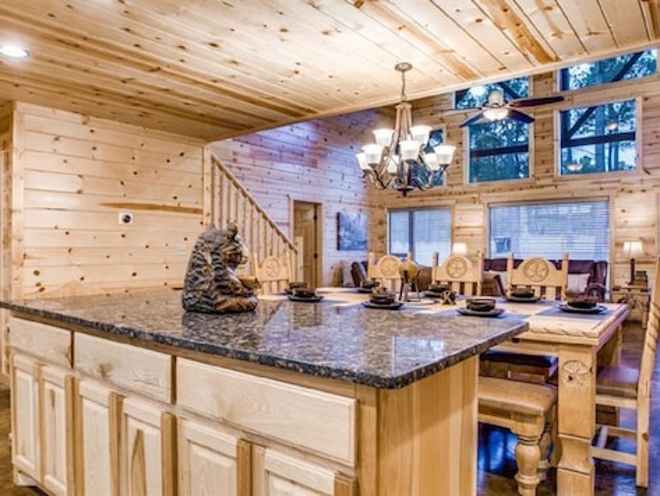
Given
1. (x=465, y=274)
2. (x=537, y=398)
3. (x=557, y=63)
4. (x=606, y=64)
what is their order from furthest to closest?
(x=606, y=64) > (x=465, y=274) > (x=557, y=63) > (x=537, y=398)

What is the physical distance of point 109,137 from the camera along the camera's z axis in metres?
4.77

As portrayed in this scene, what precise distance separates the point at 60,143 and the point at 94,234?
88 cm

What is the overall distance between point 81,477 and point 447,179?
29.7ft

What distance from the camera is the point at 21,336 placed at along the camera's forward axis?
2348 millimetres

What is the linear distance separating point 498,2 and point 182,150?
383cm

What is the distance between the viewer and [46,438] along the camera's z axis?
7.02 feet

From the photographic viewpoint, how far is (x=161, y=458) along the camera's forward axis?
1601mm

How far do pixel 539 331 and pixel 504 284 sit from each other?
6.20 metres

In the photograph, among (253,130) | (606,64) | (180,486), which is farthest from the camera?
(606,64)

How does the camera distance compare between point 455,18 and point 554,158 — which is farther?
point 554,158

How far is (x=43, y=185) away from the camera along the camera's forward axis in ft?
14.0

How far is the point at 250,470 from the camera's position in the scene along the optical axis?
4.40 ft

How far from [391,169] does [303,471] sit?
3.69 m

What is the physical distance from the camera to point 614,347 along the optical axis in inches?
120

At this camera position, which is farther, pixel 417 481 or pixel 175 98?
pixel 175 98

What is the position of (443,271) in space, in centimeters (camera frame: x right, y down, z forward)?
(94, 20, 410)

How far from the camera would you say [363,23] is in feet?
9.20

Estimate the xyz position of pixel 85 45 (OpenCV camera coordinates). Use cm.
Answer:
(-154, -127, 302)

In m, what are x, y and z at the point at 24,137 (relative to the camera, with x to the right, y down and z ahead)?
(-2.65, -0.95, 4.14)

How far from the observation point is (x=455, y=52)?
10.6 feet

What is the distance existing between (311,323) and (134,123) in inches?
156

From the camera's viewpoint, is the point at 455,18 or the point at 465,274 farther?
the point at 465,274
